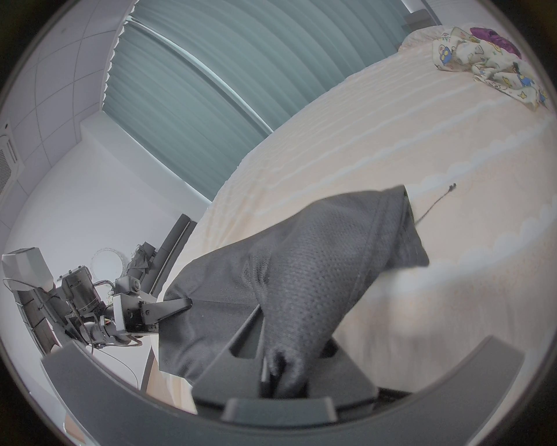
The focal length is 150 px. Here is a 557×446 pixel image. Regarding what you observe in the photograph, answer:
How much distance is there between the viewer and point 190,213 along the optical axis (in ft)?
6.692

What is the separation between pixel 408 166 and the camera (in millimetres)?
113

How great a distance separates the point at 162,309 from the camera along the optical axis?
0.153 meters

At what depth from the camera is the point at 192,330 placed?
0.478 ft

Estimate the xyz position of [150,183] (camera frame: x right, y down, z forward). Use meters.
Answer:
(-1.781, -0.553, 1.669)

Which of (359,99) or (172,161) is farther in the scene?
(172,161)

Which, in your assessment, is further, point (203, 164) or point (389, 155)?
point (203, 164)

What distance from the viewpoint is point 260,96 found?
1103 mm

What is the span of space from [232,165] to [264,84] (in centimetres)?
98.9

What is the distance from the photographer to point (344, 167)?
0.186 metres

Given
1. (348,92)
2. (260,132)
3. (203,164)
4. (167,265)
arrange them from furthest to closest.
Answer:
(203,164), (167,265), (260,132), (348,92)

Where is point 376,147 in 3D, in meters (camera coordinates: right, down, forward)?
(0.128, -0.098, 0.160)

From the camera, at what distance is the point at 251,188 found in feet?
1.422

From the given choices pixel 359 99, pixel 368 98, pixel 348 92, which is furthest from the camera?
pixel 348 92

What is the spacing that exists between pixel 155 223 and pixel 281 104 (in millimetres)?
2123

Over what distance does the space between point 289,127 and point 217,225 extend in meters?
0.637

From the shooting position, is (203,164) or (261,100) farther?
(203,164)

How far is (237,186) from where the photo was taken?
621 mm

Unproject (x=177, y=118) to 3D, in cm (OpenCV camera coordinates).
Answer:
(-116.6, -121.1, 131.0)

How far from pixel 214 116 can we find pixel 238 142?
38.9 centimetres

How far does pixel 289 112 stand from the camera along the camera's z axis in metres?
1.191

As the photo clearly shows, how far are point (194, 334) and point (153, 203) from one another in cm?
236.0

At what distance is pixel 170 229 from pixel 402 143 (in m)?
2.428
